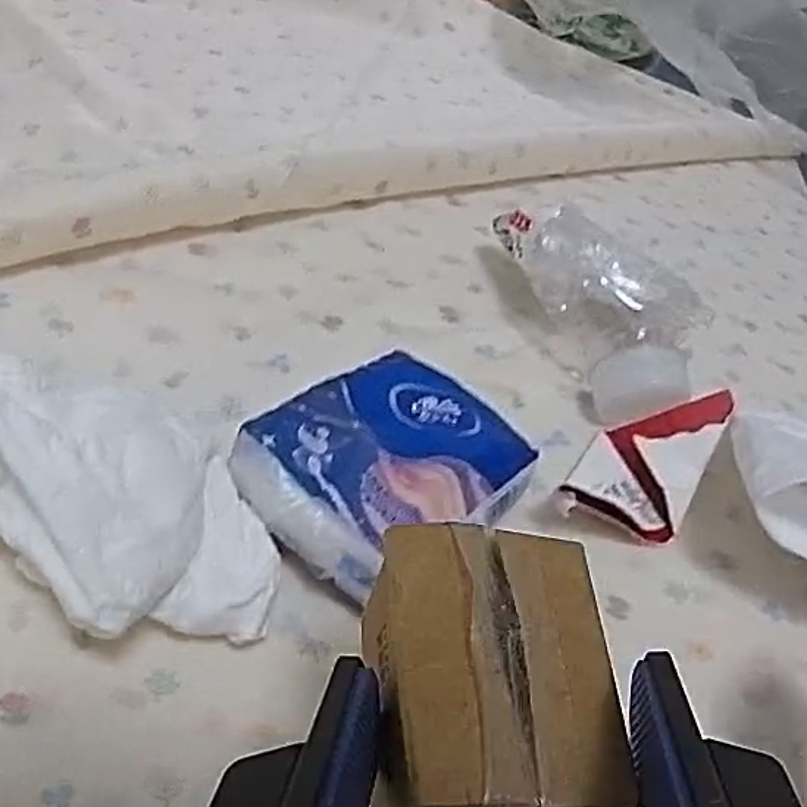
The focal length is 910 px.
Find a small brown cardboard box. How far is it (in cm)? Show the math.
Pixel: (491, 688)
Endpoints: (385, 700), (617, 687)
Apparent size = sqrt((617 - 385)^2 + (700 - 687)^2) = 232 px
Actual size: about 3.2 cm
Distance from the camera = focal length * actual size / apparent size = 910 * 3.2 / 232 = 12.6 cm
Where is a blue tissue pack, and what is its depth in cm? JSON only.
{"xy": [381, 453], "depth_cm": 21.8}
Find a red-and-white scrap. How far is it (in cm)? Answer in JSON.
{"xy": [646, 475], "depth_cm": 27.5}
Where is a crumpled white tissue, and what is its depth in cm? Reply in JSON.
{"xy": [87, 497], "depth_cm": 16.2}
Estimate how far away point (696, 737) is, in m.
0.101
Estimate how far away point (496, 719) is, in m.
0.114
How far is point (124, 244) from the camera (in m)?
0.275
